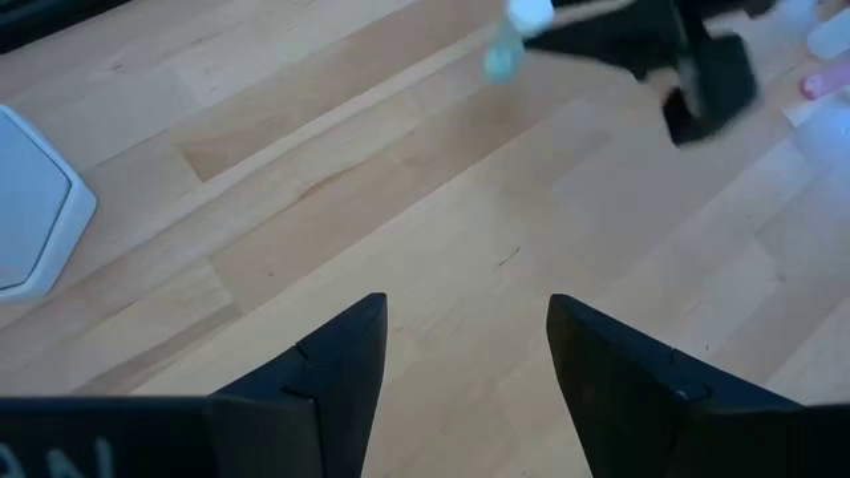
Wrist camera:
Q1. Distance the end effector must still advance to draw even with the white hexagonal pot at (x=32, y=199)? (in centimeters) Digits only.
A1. 14.4

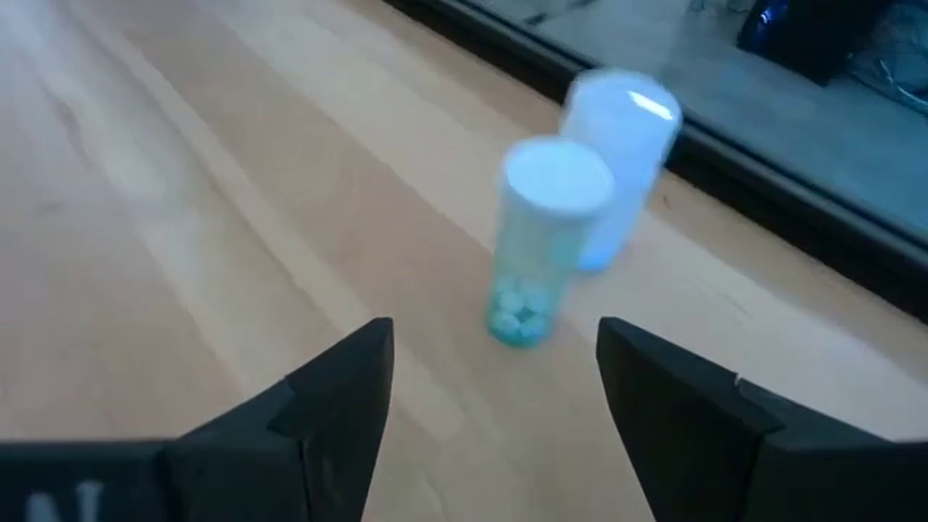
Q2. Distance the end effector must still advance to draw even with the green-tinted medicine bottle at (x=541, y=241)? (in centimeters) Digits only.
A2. 1.2

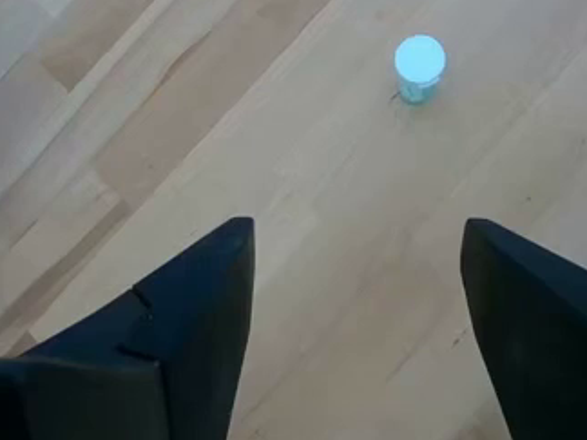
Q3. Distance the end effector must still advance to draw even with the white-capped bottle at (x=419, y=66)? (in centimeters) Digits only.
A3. 21.3

